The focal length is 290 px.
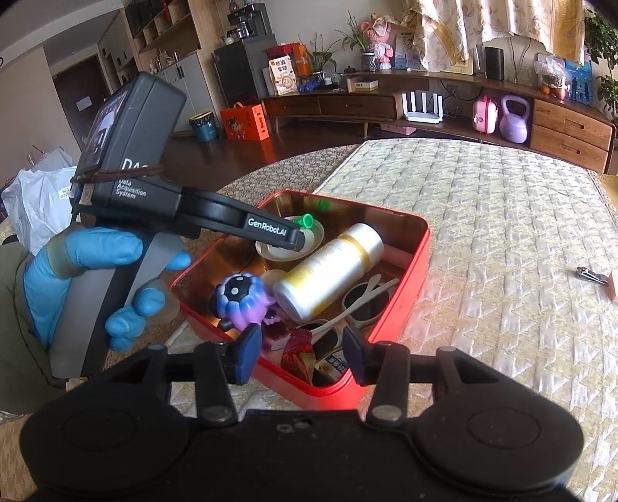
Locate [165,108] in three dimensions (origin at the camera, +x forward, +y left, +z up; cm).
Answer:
(11.9, 7.0, 7.9)

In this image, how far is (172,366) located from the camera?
8.1cm

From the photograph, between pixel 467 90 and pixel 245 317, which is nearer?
pixel 245 317

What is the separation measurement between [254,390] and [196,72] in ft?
10.09

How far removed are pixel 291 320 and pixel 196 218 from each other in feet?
0.44

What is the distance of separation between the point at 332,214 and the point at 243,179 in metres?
0.31

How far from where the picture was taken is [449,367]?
0.241 feet

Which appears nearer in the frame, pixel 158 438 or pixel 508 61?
pixel 158 438

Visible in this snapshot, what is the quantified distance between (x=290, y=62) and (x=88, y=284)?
2.39 metres

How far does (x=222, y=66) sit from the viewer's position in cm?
207.2

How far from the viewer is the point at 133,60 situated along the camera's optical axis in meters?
2.85

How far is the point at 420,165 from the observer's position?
445 mm

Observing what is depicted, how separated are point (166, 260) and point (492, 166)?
51.3 cm

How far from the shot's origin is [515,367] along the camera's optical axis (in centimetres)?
17.9

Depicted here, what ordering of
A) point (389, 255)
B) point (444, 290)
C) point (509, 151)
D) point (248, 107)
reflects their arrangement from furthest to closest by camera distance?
1. point (248, 107)
2. point (509, 151)
3. point (389, 255)
4. point (444, 290)

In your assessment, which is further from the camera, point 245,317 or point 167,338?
point 167,338

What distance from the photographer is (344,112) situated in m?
1.75

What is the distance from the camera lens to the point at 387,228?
274 mm

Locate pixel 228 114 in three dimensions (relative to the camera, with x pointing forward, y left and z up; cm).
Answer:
(225.1, 66.3, 132.8)

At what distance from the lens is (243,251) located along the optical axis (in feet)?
1.04

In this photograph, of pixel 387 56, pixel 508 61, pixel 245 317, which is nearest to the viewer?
pixel 245 317

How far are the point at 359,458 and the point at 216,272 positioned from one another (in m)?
0.27

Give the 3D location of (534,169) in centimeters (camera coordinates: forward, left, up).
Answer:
(38.3, -42.9, 17.5)
